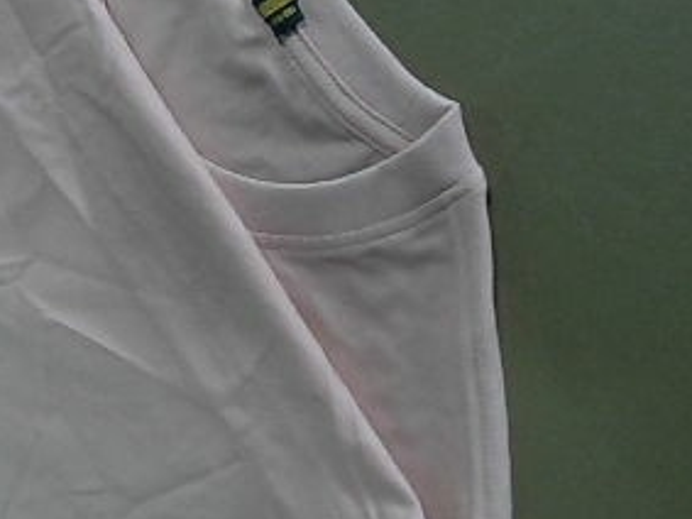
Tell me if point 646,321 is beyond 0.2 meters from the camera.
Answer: yes
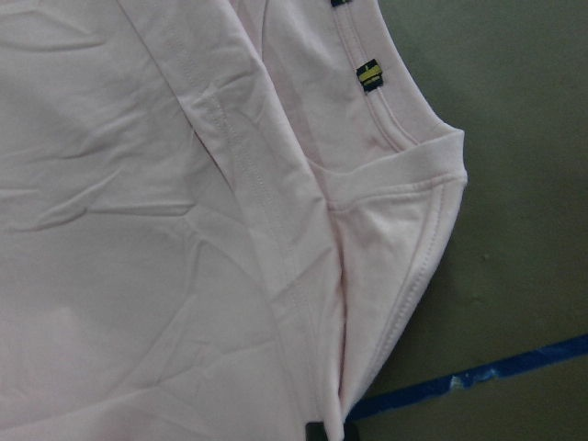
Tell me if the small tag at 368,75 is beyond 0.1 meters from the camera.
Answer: yes
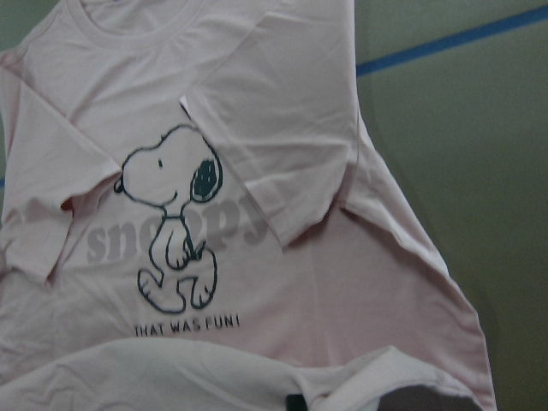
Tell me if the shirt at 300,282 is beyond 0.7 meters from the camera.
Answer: no
